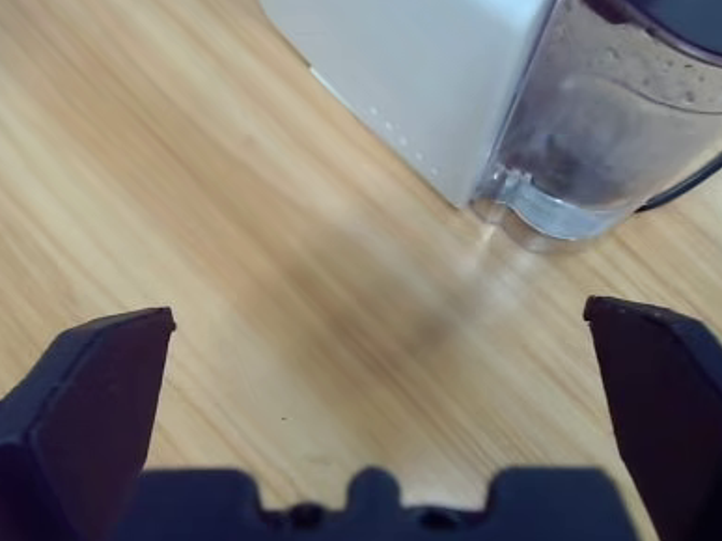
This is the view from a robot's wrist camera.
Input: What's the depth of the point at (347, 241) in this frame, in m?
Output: Somewhere near 0.321 m.
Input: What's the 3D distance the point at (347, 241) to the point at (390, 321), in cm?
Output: About 5.3 cm apart.
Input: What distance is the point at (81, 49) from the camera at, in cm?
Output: It's roughly 36.3 cm from the lens.
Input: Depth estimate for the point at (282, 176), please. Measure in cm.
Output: It's about 33.4 cm away.
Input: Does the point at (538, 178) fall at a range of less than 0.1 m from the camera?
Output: No.
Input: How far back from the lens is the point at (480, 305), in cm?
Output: 30.8 cm from the camera.
